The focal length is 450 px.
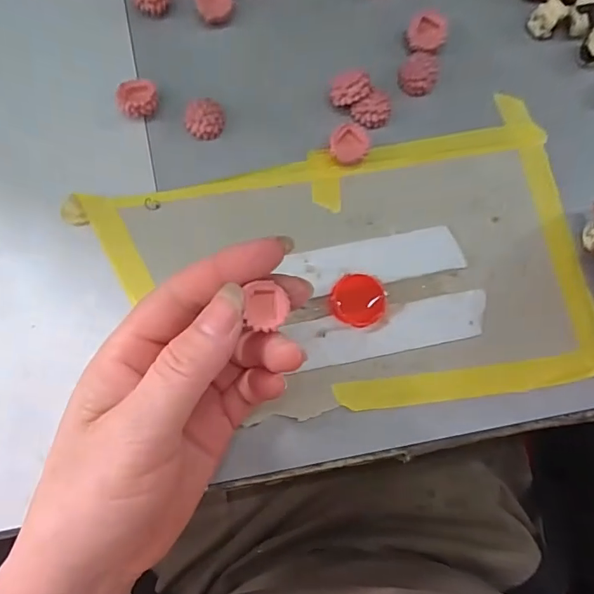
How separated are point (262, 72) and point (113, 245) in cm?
12.2

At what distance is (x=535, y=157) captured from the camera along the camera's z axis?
26.9 cm

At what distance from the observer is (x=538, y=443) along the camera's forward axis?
0.55 meters

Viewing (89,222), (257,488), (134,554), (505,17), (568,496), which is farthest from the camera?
(568,496)

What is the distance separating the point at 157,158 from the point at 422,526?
11.73 inches

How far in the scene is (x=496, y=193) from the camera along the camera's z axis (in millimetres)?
261

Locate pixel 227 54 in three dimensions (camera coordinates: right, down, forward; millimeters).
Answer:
(-39, -127, 252)

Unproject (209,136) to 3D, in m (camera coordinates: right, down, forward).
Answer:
(-0.047, -0.081, 0.238)

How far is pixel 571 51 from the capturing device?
0.942 ft

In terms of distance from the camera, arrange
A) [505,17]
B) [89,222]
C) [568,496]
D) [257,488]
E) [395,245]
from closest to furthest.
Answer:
[89,222] → [395,245] → [505,17] → [257,488] → [568,496]

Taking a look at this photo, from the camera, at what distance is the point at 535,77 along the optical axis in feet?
0.93

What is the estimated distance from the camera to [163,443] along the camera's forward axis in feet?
0.47

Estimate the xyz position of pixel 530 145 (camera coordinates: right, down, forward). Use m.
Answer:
(0.121, -0.078, 0.270)

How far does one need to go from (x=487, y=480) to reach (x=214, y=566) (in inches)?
8.62

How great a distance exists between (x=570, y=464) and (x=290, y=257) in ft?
1.51

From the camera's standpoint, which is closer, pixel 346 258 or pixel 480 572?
pixel 346 258

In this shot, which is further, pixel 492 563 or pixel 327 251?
pixel 492 563

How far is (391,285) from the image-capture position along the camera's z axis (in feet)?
0.78

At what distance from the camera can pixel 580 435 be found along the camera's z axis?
0.49m

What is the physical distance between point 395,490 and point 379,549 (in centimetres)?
4.2

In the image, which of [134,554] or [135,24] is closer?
[134,554]

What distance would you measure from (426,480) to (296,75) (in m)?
0.28

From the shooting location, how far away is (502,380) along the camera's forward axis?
0.775 ft
